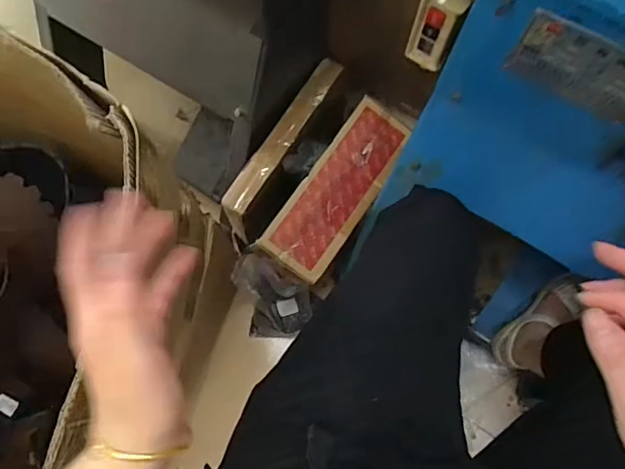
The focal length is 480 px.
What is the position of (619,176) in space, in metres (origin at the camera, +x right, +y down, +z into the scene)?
(0.358, -0.067, 0.563)

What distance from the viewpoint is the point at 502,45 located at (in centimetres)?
51.0

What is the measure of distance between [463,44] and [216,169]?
0.608 meters

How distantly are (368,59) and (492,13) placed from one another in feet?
2.381

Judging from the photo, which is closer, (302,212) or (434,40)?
(434,40)

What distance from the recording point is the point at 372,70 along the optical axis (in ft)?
3.891

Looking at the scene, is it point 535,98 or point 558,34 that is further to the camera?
point 535,98

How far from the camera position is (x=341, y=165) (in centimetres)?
81.9

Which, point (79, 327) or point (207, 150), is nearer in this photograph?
point (79, 327)

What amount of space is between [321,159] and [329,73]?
0.165m

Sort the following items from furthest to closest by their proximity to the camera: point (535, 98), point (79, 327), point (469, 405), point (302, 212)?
point (469, 405), point (302, 212), point (535, 98), point (79, 327)

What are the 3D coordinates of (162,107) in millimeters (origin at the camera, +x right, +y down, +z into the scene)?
(-369, -312, 1188)

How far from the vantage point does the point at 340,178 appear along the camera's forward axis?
814 mm

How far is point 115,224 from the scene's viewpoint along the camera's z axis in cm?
31.9

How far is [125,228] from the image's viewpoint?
32.1 centimetres

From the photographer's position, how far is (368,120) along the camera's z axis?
835mm

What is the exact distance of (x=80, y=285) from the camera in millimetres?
286

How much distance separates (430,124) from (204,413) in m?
0.730

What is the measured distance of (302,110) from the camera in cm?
84.4

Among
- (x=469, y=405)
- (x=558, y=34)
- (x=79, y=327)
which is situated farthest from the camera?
(x=469, y=405)

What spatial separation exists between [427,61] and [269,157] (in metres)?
0.314

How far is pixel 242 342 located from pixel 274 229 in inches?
13.65

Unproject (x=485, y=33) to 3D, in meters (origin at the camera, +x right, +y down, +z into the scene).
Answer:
(0.184, -0.214, 0.513)
